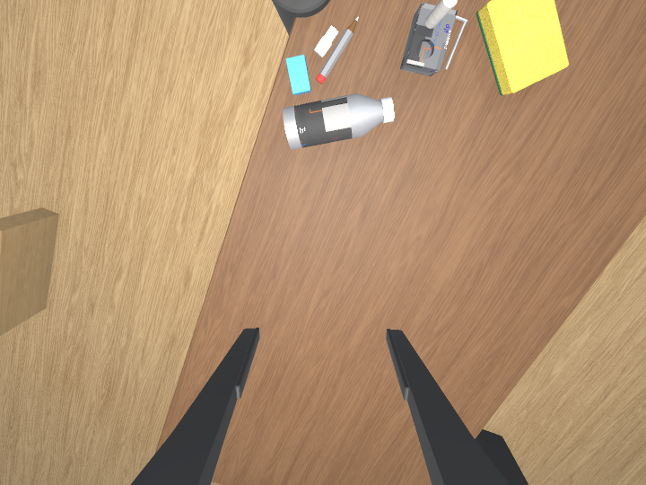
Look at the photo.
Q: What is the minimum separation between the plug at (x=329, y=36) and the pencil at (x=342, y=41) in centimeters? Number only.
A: 0.5
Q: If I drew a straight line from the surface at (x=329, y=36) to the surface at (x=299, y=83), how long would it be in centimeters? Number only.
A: 6.6
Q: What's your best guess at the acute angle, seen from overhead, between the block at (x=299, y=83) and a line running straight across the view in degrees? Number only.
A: 79
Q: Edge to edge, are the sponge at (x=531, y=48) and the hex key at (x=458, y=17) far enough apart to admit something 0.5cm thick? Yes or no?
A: Yes.
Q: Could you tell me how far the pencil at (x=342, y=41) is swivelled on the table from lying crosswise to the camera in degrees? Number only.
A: 56
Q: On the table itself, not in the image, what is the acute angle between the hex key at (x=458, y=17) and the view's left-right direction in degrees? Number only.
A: 72
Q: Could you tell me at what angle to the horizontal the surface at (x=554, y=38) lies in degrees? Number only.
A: 0
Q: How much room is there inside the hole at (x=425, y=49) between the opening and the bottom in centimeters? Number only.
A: 1.2
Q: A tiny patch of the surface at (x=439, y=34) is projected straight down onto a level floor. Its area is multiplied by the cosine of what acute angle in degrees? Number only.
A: 0
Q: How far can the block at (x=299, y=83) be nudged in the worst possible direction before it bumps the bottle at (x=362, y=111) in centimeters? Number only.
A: 1.6
